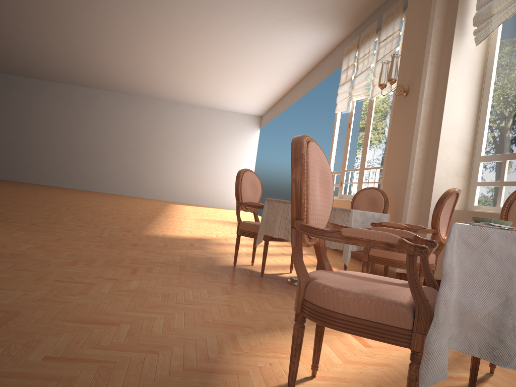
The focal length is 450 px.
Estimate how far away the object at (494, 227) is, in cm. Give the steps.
Opposite edges: (468, 222), (515, 229)
True span ≈ 14.1 cm
Span in the image = sqrt((515 - 468)^2 + (229 - 222)^2) = 48 px
Depth = focal length * true span / span in the image = 450 * 14.1 / 48 = 132.2 cm
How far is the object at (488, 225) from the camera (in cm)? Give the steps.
Opposite edges: (468, 222), (508, 227)
True span ≈ 12.1 cm
Span in the image = sqrt((508 - 468)^2 + (227 - 222)^2) = 40 px
Depth = focal length * true span / span in the image = 450 * 12.1 / 40 = 136.1 cm
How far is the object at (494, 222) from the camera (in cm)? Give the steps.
Opposite edges: (472, 219), (512, 223)
True span ≈ 12.9 cm
Span in the image = sqrt((512 - 472)^2 + (223 - 219)^2) = 40 px
Depth = focal length * true span / span in the image = 450 * 12.9 / 40 = 145.1 cm
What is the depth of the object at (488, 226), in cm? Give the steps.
Opposite edges: (469, 222), (512, 229)
True span ≈ 13.1 cm
Span in the image = sqrt((512 - 469)^2 + (229 - 222)^2) = 44 px
Depth = focal length * true span / span in the image = 450 * 13.1 / 44 = 134.0 cm
